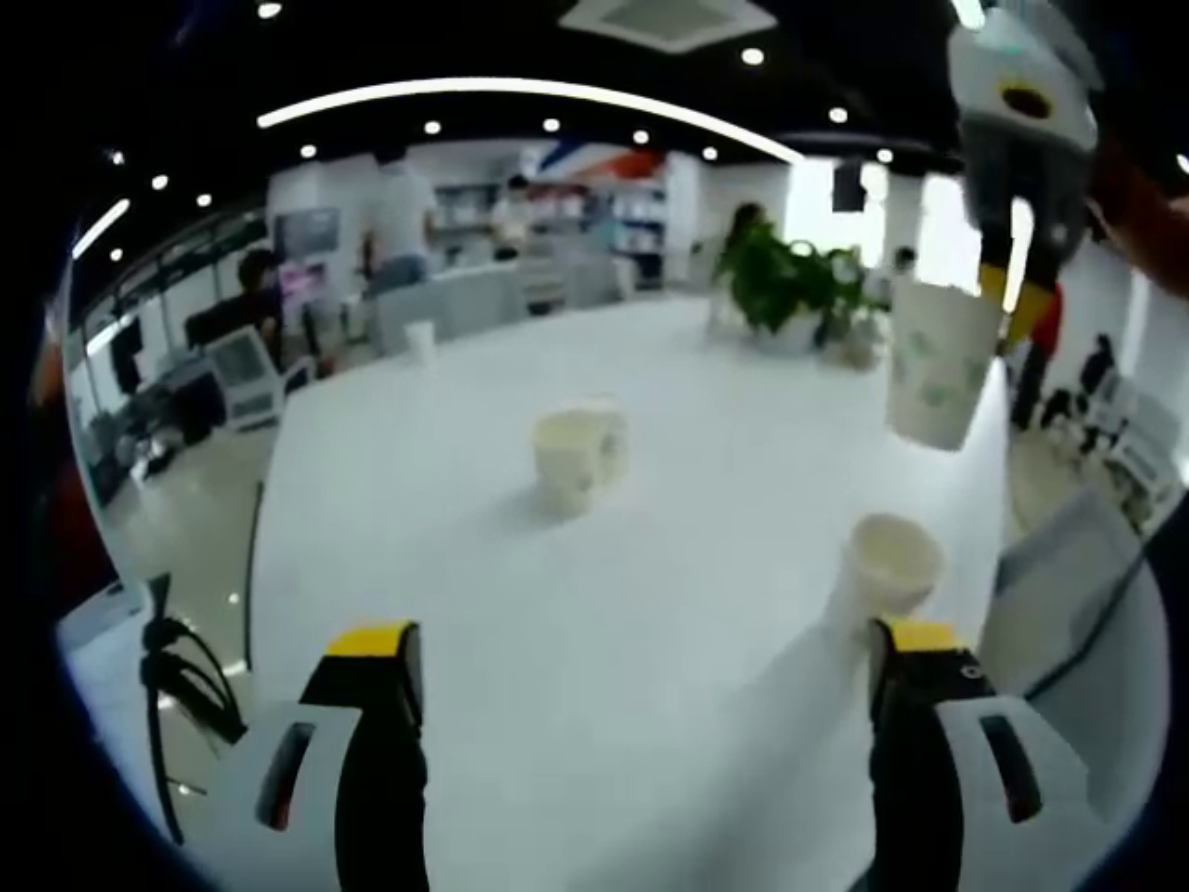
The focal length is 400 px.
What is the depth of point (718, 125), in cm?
339.7
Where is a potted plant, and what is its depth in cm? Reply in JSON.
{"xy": [790, 279], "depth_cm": 70.7}
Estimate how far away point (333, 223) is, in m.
1.86
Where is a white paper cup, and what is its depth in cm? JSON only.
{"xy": [576, 459], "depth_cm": 35.7}
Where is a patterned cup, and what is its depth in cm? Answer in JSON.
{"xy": [942, 365], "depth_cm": 14.9}
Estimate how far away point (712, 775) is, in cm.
18.0
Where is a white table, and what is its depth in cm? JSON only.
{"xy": [706, 725], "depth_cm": 21.2}
